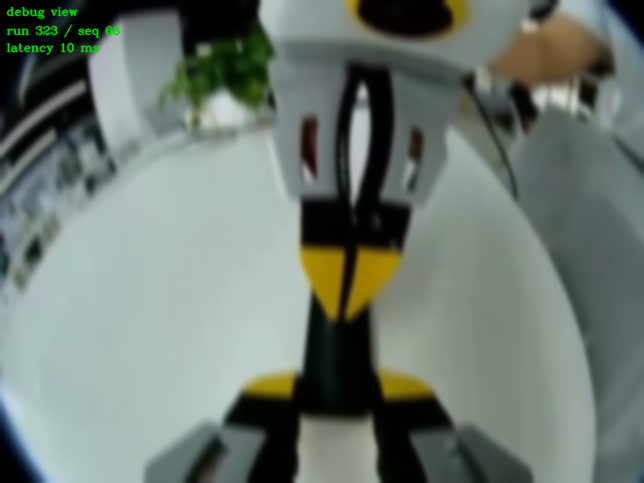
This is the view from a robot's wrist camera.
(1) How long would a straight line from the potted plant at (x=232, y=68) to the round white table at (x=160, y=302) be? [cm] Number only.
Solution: 52.9
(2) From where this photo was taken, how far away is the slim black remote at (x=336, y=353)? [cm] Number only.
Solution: 12.0
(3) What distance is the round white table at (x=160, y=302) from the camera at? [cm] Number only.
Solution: 17.6
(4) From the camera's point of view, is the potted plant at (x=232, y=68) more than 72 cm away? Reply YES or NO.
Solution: NO
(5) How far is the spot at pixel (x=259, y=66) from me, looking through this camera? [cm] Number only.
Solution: 44.0
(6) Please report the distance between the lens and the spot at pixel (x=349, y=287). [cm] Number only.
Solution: 12.1
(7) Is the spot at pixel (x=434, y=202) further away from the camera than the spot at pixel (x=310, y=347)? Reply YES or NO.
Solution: YES
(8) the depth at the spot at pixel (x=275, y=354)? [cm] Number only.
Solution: 13.8
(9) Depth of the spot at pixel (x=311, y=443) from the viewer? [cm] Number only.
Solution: 9.4
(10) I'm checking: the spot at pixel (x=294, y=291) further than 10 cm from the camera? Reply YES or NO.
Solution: YES
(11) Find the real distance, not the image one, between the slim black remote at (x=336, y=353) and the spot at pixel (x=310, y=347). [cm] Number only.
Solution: 1.6
